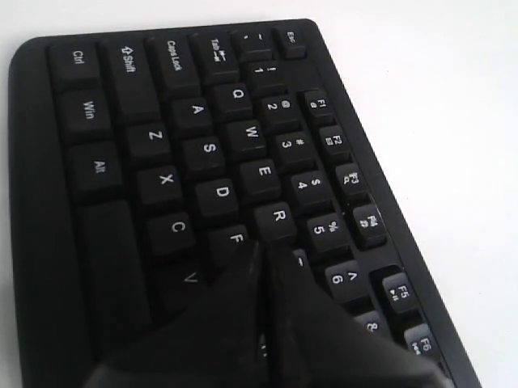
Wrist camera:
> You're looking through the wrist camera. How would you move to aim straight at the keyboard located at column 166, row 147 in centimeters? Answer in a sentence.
The offset is 3.6 centimeters left and 3.1 centimeters up.
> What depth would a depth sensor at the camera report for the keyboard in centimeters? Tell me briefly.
Maybe 15.1 centimeters.
